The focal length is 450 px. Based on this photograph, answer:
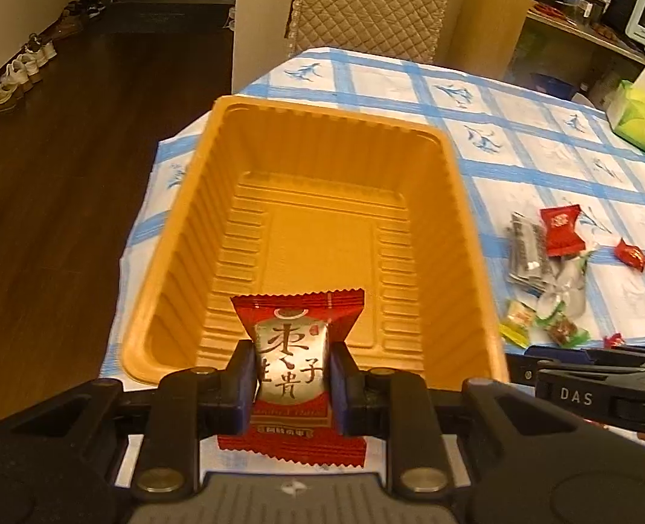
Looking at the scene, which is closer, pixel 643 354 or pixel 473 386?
pixel 473 386

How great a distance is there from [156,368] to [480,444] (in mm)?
181

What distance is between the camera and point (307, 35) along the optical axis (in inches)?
45.19

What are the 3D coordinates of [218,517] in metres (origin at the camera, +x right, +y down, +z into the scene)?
(-0.013, 0.035, 0.053)

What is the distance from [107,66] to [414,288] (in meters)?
2.20

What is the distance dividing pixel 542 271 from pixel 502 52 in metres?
0.93

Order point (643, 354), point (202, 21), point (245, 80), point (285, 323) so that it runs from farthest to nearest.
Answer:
point (202, 21) > point (245, 80) > point (643, 354) > point (285, 323)

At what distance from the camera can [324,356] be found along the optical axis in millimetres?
133

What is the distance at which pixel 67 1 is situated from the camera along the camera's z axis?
2.12m

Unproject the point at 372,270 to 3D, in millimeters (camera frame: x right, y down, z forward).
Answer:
(41, 7, 366)

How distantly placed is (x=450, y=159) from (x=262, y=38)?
1242 mm

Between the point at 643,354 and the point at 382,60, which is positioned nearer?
the point at 643,354

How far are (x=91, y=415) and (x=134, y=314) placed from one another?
0.17m

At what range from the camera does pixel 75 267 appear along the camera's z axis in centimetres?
118.3

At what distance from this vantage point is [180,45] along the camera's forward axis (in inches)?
84.13

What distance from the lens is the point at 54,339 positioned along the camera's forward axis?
1030 millimetres

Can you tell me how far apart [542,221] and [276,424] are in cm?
41.3

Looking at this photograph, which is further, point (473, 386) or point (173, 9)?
point (173, 9)

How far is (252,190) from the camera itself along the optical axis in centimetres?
40.4

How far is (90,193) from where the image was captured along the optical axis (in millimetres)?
1371

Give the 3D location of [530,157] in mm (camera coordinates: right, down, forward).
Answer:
(271, -131, 529)

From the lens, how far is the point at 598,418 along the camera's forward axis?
183 millimetres

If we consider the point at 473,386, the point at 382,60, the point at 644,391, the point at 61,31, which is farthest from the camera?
the point at 61,31
